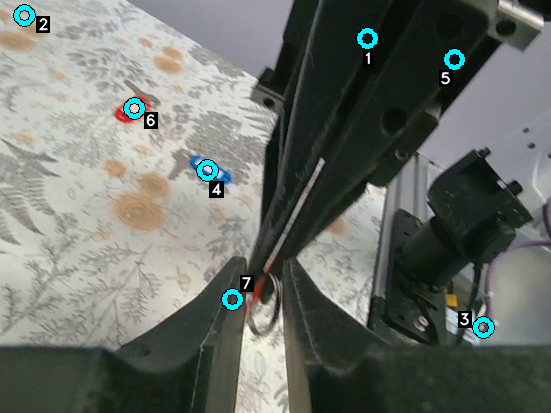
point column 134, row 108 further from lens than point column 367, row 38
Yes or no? yes
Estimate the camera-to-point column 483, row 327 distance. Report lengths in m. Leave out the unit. 0.495
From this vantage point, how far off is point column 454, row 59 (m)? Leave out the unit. 0.128
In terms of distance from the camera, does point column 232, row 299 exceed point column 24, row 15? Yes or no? no
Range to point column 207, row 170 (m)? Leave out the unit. 0.471
